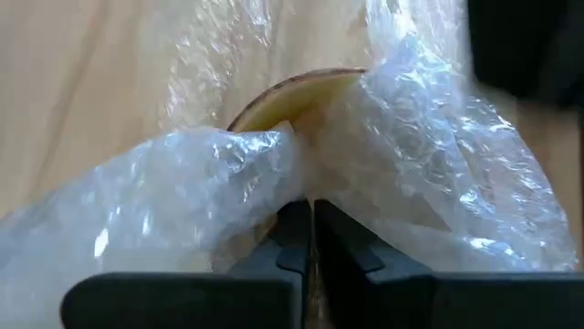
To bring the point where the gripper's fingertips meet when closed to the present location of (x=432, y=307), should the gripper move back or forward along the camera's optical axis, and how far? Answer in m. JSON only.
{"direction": "back", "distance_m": 0.074}

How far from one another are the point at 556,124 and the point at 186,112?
254 mm

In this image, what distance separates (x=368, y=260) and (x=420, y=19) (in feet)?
0.69

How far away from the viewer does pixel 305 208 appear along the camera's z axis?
94 mm

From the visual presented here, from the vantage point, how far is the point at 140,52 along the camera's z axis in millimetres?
184

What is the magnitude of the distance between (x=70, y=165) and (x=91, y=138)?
1.9 centimetres

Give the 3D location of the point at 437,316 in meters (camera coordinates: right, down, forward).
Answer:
(0.018, 0.018, 0.035)

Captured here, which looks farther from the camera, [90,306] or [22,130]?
[22,130]

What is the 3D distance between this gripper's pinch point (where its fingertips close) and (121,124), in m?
0.14

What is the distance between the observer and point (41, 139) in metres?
0.17

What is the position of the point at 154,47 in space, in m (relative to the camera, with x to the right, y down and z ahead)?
(-0.087, -0.075, 0.186)

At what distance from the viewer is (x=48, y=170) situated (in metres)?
0.17

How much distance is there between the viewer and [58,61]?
0.581 feet

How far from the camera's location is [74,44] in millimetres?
180

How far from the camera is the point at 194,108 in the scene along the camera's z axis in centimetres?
18.1

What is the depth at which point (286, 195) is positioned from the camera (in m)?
0.11

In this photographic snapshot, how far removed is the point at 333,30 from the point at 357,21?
0.063 feet

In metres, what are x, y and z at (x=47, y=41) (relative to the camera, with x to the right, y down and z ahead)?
(-0.149, -0.076, 0.179)

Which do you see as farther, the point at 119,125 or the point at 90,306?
the point at 119,125

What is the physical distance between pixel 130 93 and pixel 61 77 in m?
0.04

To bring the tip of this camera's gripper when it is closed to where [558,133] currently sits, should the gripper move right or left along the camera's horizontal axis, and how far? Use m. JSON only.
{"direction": "right", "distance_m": 0.179}

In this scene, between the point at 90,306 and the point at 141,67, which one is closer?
the point at 90,306

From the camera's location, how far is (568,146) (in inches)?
8.13

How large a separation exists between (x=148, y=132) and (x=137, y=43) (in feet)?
0.20

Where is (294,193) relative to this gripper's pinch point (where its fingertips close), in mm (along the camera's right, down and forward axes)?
(-10, -8, 3)
